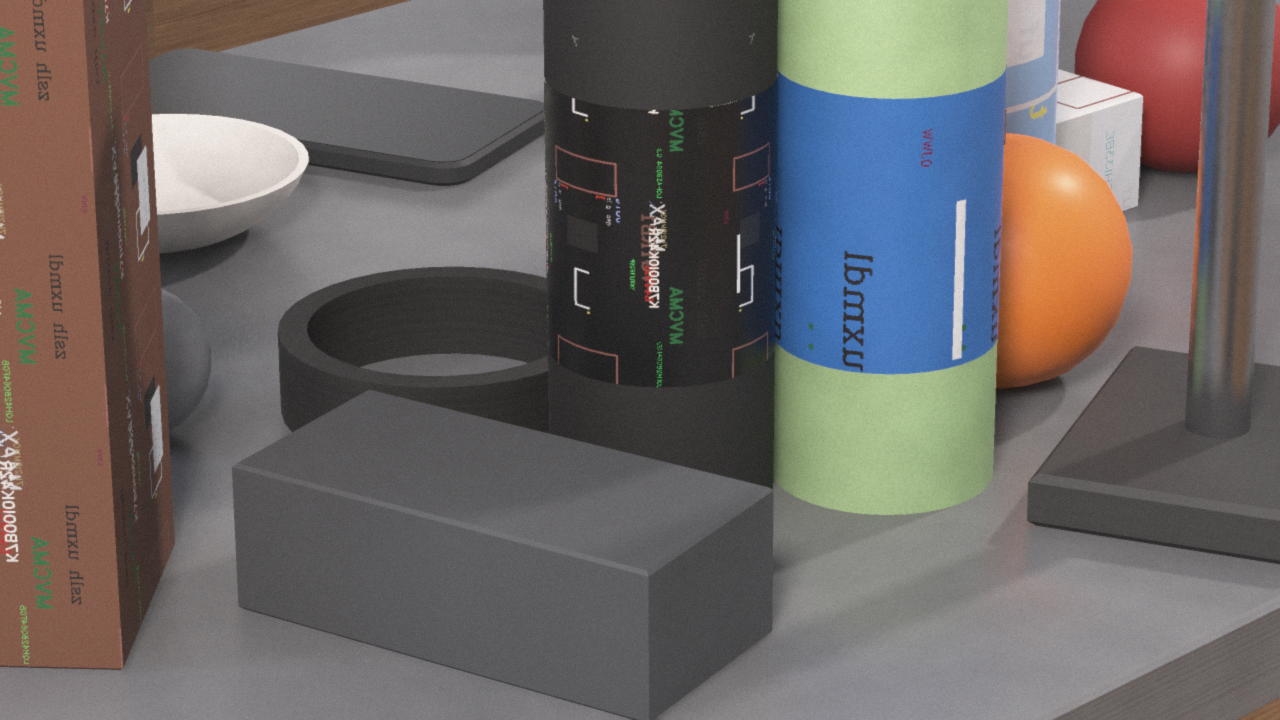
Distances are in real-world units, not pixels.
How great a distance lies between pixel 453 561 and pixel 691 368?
0.337 ft

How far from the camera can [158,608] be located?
0.969 meters

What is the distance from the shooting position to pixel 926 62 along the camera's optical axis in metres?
0.974

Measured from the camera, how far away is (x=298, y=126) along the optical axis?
129.4 cm

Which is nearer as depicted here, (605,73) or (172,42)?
(605,73)

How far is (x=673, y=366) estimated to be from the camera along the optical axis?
39.18 inches

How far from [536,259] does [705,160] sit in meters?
0.229

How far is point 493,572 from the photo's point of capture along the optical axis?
91.9cm

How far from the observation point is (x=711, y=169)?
97.8 centimetres

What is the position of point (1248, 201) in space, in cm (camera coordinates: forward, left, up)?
(100.4, -15.8, 4.1)

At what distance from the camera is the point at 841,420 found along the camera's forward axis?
1.013 metres

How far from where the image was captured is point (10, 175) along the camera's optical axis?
0.890 metres

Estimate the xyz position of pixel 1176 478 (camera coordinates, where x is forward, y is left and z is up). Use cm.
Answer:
(100.4, -13.9, -3.1)

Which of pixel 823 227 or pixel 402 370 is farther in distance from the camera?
pixel 402 370

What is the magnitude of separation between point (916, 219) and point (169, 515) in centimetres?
20.6

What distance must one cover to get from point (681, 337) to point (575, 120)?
0.062m

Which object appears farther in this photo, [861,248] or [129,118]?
[861,248]

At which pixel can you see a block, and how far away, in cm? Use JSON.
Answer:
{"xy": [506, 552], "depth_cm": 91.5}
